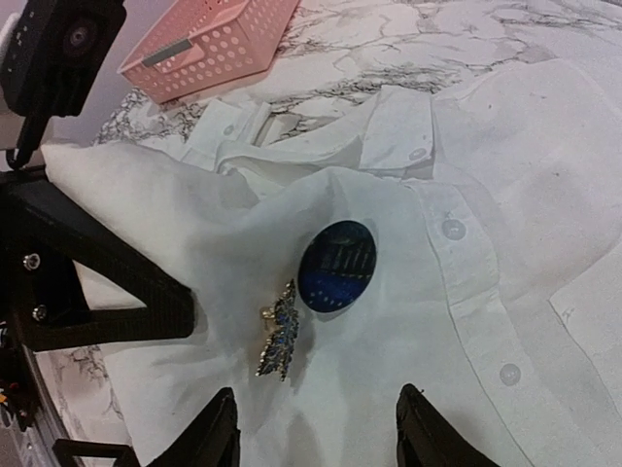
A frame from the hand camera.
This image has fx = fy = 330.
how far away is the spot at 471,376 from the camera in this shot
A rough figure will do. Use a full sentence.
The estimated depth of the spot at 471,376 from the camera is 6 inches.

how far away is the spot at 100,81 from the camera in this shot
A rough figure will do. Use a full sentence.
The estimated depth of the spot at 100,81 from the camera is 19 inches.

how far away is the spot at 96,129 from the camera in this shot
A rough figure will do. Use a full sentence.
The estimated depth of the spot at 96,129 from the camera is 20 inches.

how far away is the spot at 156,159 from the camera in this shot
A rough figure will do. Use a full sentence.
The estimated depth of the spot at 156,159 from the camera is 4 inches.

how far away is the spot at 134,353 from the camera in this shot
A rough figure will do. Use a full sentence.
The estimated depth of the spot at 134,353 from the camera is 4 inches.

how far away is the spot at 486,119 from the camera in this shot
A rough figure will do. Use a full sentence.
The estimated depth of the spot at 486,119 from the camera is 8 inches.

